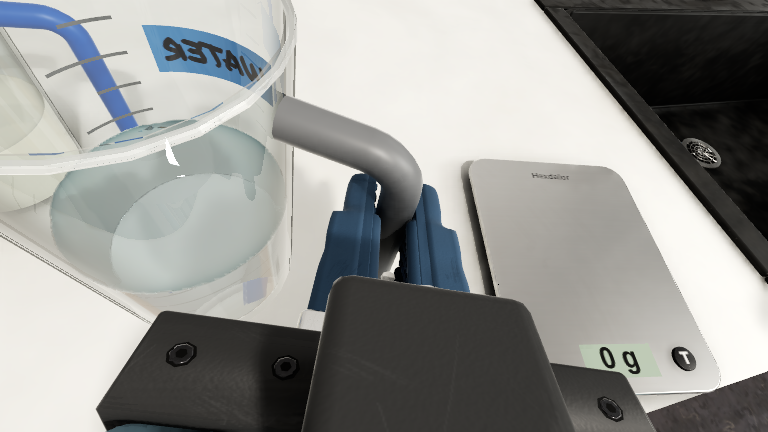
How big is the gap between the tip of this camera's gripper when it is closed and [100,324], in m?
0.232

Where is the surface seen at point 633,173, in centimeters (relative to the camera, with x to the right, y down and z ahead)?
(28.4, -4.8, 42.2)

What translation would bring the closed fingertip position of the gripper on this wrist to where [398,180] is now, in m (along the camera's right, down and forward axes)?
(0.002, -0.007, -0.047)

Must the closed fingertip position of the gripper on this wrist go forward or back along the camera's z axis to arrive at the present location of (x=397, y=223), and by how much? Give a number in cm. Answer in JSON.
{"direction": "back", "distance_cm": 2.9}

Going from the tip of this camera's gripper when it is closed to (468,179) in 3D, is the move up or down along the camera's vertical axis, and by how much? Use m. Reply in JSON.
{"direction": "up", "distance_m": 0.033}

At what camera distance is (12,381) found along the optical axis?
9.03 inches

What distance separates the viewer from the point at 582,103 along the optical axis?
0.481m

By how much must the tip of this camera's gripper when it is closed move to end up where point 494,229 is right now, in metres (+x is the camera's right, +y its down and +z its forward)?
(0.095, 0.016, 0.169)

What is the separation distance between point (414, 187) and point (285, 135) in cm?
4.2

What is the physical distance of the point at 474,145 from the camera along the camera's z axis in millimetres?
407

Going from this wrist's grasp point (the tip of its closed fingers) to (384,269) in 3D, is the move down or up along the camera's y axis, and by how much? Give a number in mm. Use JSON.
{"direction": "down", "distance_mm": 27}

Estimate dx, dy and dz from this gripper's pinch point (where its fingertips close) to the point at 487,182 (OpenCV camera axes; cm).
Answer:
(9.7, -2.8, 19.8)

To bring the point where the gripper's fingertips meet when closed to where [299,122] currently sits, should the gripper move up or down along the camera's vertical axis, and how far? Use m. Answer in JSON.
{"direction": "up", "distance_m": 0.023}

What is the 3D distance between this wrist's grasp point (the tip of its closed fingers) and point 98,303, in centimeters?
23.7

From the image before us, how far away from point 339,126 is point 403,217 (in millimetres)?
38

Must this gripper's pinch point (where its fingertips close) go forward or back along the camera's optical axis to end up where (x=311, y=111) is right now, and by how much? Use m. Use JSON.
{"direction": "back", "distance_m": 0.052}

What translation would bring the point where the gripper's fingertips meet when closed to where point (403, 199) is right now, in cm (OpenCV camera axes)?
(0.4, -0.1, -4.0)

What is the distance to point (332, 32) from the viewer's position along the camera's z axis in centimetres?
48.1

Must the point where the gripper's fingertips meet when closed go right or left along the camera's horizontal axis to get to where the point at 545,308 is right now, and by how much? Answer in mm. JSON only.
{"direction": "right", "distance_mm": 125}
